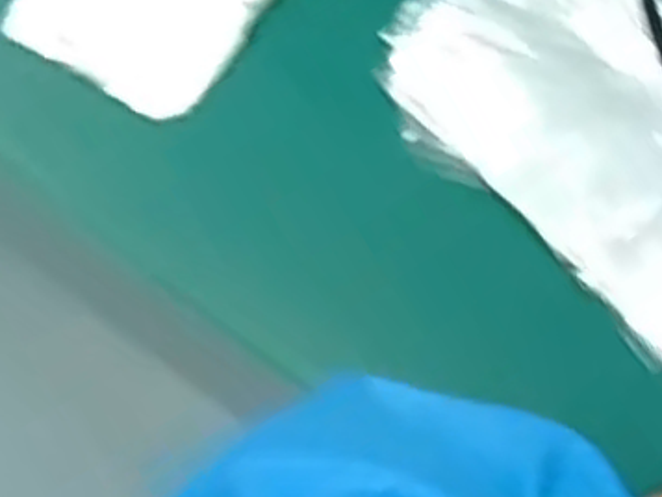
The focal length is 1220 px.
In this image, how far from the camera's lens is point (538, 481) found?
0.38m

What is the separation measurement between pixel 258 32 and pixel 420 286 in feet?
0.55

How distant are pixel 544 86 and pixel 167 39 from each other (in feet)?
0.68

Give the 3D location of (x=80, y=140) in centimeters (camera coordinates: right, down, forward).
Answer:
(-13.0, -5.9, 67.8)

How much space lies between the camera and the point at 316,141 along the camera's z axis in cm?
64.8

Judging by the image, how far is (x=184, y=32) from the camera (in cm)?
67.7

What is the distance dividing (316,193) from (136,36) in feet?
0.44

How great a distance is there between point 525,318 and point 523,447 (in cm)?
22.5

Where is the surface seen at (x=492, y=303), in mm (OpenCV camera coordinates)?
(80, 27, 606)

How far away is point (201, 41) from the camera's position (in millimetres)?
673

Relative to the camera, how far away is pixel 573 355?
58.6cm

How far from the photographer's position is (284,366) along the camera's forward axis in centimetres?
63.9

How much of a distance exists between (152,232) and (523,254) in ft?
0.64

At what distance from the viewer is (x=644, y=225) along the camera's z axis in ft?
1.93

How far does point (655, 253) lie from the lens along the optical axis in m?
0.58

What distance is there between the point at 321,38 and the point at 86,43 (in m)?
0.13

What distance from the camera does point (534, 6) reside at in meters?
0.62

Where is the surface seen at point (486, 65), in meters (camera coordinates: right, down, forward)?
(0.082, -0.096, 0.638)
